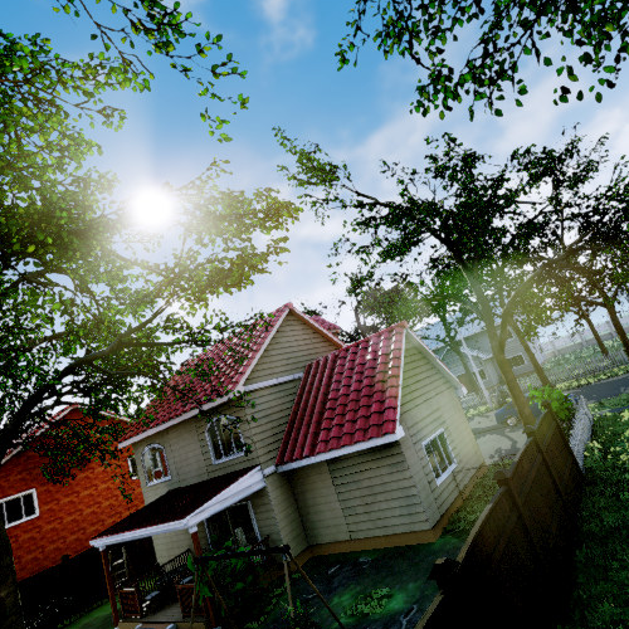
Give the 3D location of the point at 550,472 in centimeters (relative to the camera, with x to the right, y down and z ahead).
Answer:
(568, 377, 948)

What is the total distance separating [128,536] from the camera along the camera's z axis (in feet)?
45.6

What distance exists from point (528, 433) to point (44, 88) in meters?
19.6

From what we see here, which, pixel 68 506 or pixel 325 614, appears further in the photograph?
pixel 68 506

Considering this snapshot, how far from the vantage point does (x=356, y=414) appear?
13789 millimetres

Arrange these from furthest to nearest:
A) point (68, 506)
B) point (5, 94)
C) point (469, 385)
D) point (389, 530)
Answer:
point (469, 385) → point (68, 506) → point (5, 94) → point (389, 530)

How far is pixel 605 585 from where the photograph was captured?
7.31 meters

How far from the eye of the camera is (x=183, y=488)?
17.2m

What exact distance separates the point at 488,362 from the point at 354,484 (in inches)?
1358

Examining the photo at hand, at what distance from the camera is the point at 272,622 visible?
1117cm

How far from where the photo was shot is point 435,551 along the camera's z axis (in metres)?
11.3

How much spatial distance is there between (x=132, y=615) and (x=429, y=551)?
10.4 metres

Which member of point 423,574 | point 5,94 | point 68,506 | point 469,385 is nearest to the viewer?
point 423,574

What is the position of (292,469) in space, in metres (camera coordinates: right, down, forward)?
(-0.74, 5.69, 15.24)

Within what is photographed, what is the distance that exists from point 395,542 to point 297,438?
4728 millimetres

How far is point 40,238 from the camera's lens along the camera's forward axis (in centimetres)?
721

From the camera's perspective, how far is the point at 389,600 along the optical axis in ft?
32.3

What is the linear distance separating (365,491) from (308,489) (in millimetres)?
2416

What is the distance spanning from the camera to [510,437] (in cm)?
2077

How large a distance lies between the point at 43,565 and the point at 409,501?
2089 cm

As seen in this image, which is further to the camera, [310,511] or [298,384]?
[298,384]

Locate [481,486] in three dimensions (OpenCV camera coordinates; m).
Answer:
(6.17, 6.28, 14.73)

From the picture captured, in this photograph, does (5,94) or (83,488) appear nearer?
(5,94)
